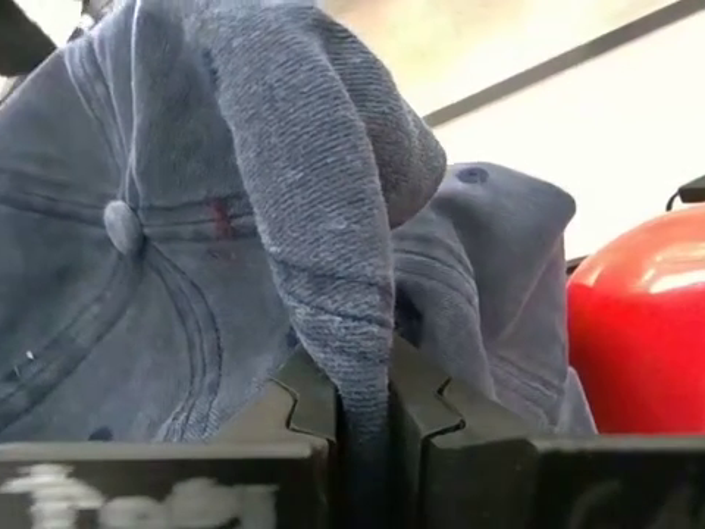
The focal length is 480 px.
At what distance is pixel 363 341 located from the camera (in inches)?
3.09

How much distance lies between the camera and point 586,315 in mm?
191

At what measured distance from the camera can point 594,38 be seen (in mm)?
1542

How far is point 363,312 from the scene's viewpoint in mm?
79

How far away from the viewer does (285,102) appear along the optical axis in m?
0.08

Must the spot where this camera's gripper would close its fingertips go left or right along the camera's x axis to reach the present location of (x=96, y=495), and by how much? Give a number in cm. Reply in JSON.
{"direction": "left", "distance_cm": 1.9}

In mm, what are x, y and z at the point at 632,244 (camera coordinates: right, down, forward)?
(108, -8, 195)

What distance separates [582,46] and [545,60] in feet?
0.35

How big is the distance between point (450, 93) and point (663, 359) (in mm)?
1732

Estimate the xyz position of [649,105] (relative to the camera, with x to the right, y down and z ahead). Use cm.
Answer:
(78.5, -42.3, 133.3)

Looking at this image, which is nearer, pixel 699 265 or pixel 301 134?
pixel 301 134

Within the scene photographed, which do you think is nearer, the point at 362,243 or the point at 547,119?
the point at 362,243

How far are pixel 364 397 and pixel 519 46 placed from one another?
1876 millimetres

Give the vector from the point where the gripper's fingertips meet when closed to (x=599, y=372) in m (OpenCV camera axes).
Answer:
(0.090, 0.021, 0.074)

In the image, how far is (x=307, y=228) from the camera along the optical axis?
0.08 metres

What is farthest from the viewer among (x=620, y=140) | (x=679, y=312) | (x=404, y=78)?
(x=404, y=78)

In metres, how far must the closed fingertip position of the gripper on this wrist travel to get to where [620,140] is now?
1.45

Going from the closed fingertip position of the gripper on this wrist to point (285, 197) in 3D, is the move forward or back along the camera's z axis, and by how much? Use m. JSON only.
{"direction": "back", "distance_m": 0.027}

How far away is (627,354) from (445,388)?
131 millimetres

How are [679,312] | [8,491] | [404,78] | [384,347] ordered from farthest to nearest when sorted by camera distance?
1. [404,78]
2. [679,312]
3. [384,347]
4. [8,491]

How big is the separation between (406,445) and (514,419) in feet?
0.05

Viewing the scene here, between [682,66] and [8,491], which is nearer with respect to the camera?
[8,491]

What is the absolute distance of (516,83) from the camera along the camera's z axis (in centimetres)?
161.9

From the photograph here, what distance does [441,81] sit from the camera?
180.2 centimetres

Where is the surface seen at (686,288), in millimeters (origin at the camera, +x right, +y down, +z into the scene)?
(109, 8, 165)

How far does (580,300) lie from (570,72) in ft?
5.16

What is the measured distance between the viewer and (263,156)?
0.08 meters
